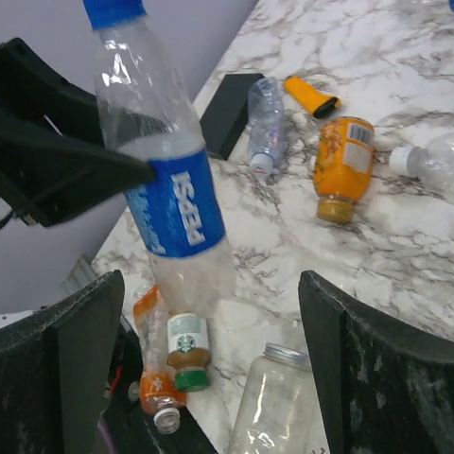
### Please report the distance between the fingertips and the orange bottle located at [344, 161].
12.2 inches

